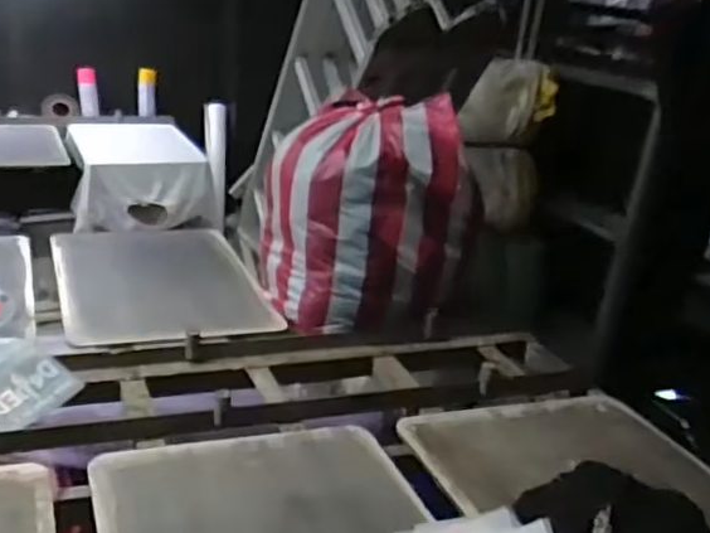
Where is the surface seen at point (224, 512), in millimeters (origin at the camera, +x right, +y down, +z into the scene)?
(-165, 309, 904)

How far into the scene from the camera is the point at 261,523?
2.954ft

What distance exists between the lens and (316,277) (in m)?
1.372

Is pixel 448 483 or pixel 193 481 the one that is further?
pixel 448 483

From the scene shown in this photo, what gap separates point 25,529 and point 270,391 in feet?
1.722

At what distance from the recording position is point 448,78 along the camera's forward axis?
1.606m

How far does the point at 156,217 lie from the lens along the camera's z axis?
2.591m

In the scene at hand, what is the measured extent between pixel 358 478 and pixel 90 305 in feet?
2.147

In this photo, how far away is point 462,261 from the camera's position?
4.736 feet

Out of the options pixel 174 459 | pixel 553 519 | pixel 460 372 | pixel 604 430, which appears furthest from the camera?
pixel 460 372

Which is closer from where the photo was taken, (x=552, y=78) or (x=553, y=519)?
(x=553, y=519)

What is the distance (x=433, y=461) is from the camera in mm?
1068

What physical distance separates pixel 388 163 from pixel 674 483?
663 millimetres

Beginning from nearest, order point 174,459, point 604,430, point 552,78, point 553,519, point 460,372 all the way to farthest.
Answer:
1. point 553,519
2. point 174,459
3. point 604,430
4. point 460,372
5. point 552,78

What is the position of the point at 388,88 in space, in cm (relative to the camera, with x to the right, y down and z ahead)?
(6.0, -36.5, 157.0)

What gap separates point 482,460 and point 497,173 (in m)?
1.612

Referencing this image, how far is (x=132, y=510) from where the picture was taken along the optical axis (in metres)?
0.874

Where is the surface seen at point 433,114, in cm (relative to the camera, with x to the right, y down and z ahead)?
(13.2, -27.0, 136.7)

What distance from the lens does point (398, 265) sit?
1370 millimetres

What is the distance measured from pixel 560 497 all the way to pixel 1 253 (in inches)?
50.63

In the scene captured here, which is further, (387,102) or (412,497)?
(387,102)

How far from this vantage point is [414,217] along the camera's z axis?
1354mm

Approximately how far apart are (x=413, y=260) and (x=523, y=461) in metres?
0.433
